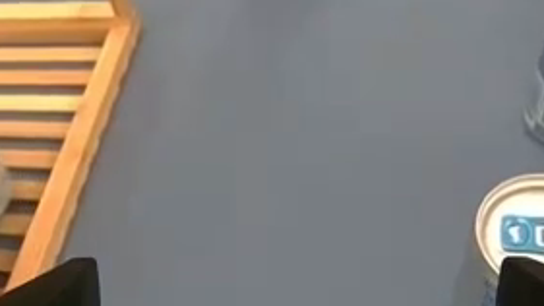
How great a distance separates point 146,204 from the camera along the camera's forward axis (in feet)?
1.338

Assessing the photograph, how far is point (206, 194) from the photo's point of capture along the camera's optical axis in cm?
40.8

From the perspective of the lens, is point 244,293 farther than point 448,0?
No

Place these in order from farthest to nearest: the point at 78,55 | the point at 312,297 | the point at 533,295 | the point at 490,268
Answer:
the point at 78,55, the point at 312,297, the point at 490,268, the point at 533,295

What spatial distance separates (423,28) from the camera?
484mm

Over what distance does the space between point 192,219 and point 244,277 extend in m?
0.055

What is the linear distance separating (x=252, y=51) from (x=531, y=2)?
8.45 inches

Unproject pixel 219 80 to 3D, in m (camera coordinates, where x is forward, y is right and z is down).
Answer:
(0.472, -0.040, -0.054)

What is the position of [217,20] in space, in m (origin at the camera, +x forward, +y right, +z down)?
(0.514, -0.045, -0.108)

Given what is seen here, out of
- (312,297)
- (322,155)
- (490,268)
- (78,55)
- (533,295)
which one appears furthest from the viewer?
(78,55)

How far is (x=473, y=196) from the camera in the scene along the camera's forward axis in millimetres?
388

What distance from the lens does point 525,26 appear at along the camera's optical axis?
1.550 feet

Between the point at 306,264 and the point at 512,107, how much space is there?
0.588 feet

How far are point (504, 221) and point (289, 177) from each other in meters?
0.197

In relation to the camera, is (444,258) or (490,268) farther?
(444,258)

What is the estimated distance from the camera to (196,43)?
1.641ft

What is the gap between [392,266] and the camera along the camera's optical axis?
363 mm

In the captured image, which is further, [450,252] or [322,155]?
[322,155]

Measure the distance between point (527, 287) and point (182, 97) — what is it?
0.387 m

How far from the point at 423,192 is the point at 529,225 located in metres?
0.167

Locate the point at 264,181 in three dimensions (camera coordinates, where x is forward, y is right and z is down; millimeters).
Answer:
(410, -6, 19)

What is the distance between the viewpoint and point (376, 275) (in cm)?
36.0

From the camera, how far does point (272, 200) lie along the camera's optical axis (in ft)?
1.310
